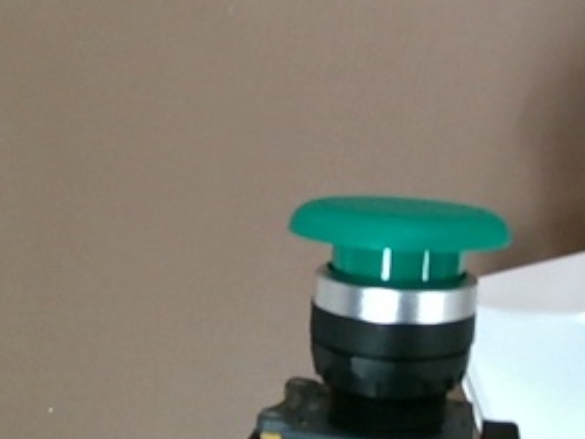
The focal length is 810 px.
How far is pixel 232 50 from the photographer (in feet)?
1.52

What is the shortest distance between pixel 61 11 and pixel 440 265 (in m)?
0.40

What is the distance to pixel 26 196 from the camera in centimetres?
54.3

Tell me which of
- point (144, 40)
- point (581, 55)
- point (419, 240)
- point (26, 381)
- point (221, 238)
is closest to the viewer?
point (419, 240)

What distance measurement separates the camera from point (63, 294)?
565 millimetres

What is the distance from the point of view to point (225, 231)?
0.51 meters

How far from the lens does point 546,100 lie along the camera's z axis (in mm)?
418

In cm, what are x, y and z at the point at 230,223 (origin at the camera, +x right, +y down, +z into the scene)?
(-3.6, 0.2, 50.6)

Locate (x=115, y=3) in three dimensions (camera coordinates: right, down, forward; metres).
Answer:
(-0.098, -0.123, 0.473)

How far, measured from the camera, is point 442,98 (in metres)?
0.44

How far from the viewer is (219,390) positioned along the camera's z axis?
0.56 m

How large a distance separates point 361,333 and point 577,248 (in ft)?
1.13

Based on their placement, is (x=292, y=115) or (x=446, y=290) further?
(x=292, y=115)

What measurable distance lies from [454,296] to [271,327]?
0.40 meters

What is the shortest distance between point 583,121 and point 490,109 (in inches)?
2.03

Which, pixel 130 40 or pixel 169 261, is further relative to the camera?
pixel 169 261

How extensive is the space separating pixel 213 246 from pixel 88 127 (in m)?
0.10

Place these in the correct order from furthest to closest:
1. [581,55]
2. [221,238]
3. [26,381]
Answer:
1. [26,381]
2. [221,238]
3. [581,55]

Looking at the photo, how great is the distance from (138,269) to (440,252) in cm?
42.3

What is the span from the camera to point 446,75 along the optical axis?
0.43 m

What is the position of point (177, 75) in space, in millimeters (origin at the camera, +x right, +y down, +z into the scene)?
(-64, -83, 478)

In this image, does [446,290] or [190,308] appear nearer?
[446,290]

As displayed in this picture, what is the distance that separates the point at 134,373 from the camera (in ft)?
1.89
